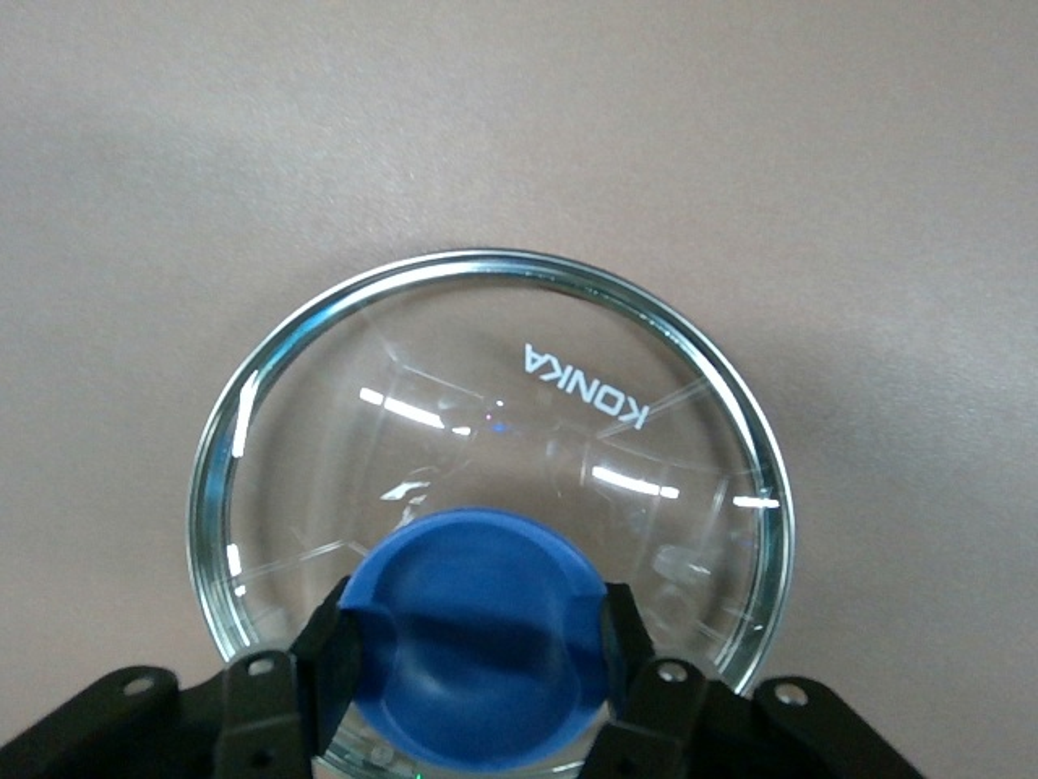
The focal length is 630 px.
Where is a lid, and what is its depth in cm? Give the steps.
Location: (516, 382)
Endpoints: (202, 444), (785, 480)
Size in pixels = sqrt((785 - 202)^2 + (480 - 444)^2) = 584 px
True size: about 16.7 cm
Depth = focal length * true size / size in pixels = 630 * 16.7 / 584 = 18.0 cm
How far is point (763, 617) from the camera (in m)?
0.18
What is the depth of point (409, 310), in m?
0.18
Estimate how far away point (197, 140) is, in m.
0.18
